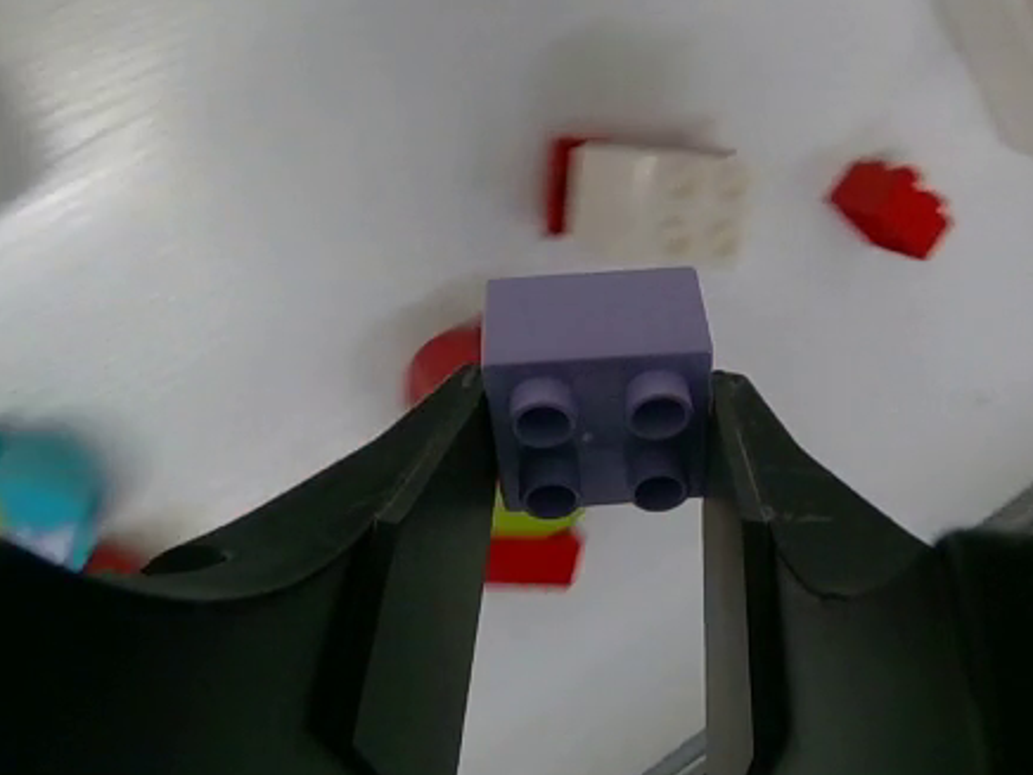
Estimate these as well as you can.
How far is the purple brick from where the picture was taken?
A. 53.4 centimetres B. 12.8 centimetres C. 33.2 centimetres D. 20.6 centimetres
B
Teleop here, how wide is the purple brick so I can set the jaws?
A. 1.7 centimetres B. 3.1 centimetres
B
